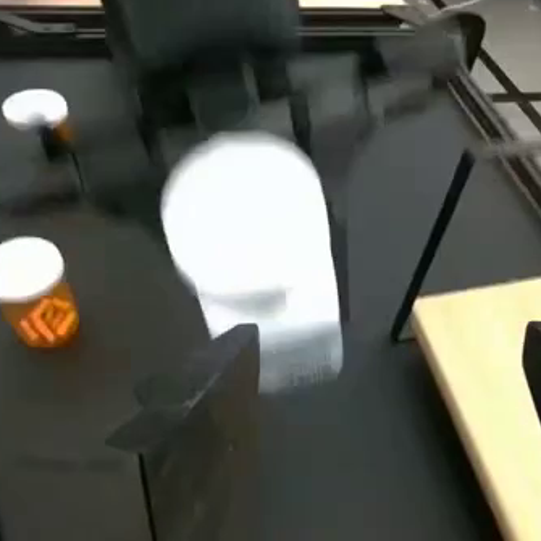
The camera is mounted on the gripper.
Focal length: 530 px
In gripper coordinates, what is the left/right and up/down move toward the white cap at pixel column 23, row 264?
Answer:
Aligning the claw with the white cap at pixel column 23, row 264 in the tool frame takes 203 millimeters to the left and 61 millimeters down.
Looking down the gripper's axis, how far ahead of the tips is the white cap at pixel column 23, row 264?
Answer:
197 millimeters more.
